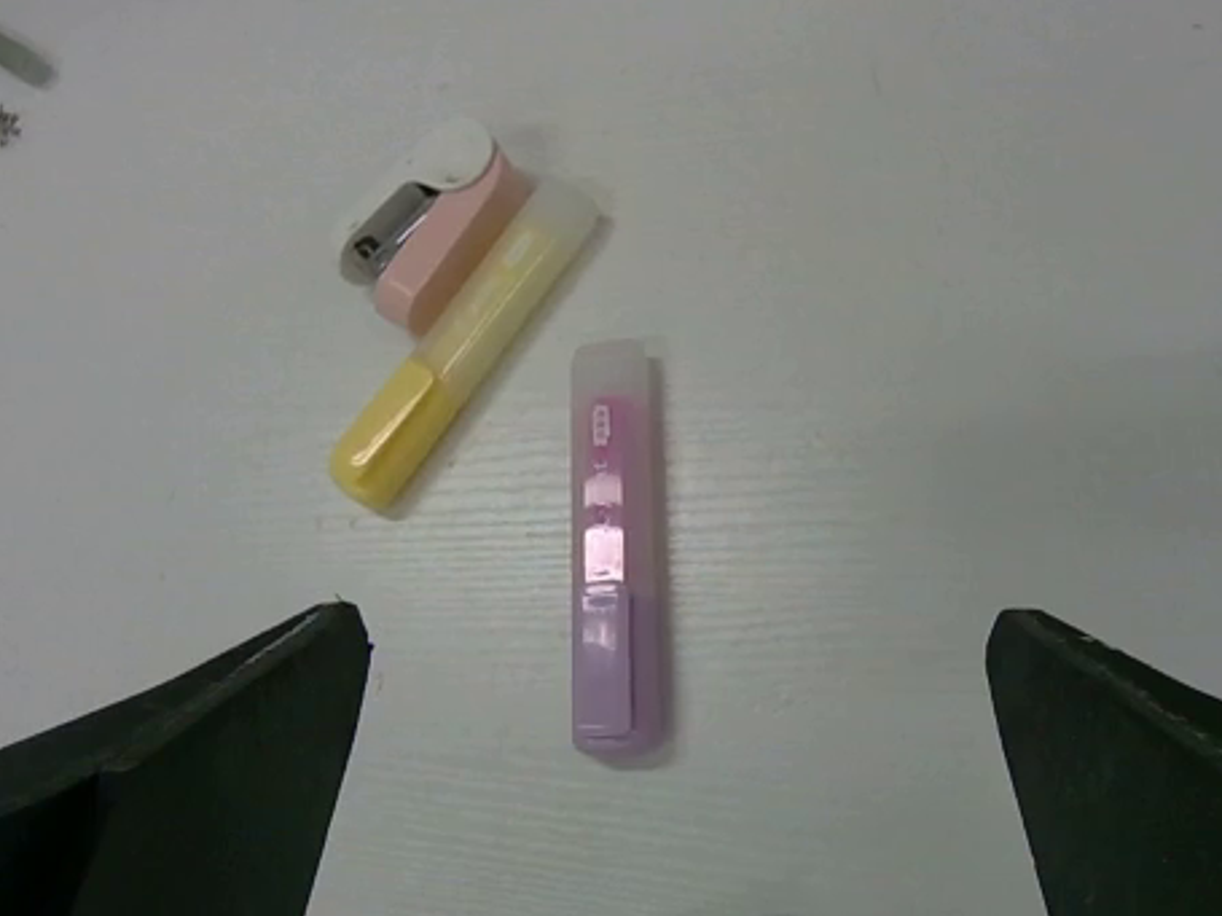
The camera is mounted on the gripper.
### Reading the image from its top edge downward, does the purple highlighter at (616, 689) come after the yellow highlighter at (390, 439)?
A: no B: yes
B

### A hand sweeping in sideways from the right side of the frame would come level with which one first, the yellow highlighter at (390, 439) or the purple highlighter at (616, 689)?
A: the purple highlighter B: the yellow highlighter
A

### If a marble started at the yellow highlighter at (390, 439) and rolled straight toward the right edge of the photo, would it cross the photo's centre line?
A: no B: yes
B

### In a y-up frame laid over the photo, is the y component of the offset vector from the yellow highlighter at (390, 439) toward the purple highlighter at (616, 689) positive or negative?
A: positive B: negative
B

